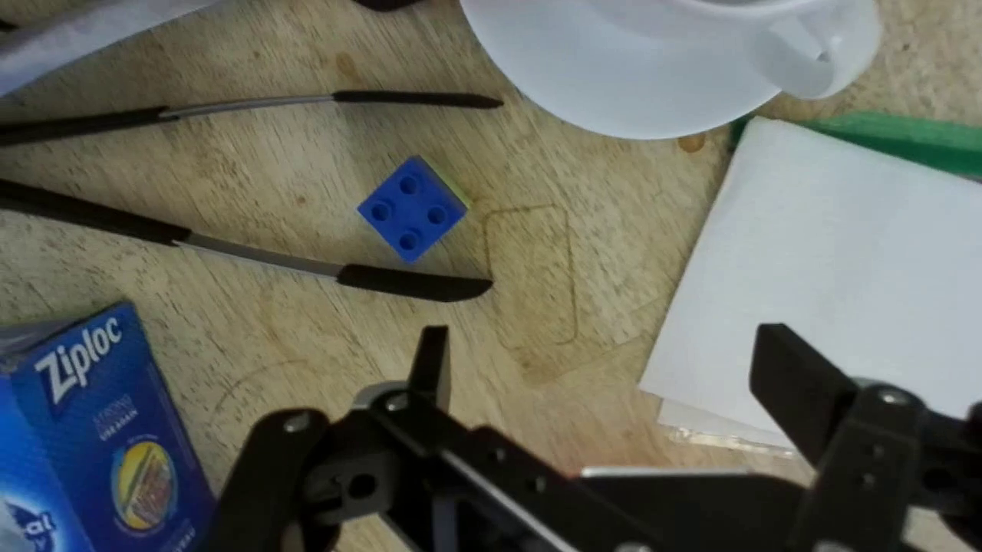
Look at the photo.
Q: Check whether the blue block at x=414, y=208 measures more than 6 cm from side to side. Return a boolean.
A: false
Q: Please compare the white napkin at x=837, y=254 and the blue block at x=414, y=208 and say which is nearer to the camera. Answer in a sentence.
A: Between the blue block at x=414, y=208 and the white napkin at x=837, y=254, the nearer to the camera turns out to be the blue block.
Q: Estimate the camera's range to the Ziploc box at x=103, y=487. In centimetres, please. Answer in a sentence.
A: Measured from the camera, the Ziploc box at x=103, y=487 is 23.9 cm away.
